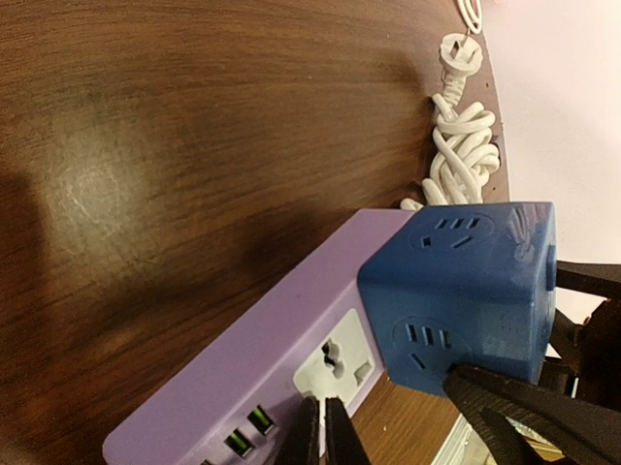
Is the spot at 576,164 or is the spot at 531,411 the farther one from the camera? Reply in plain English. The spot at 576,164, by depth.
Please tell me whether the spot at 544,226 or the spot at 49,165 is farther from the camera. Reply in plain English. The spot at 544,226, I'd say.
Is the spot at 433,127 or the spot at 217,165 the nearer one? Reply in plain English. The spot at 217,165 is closer.
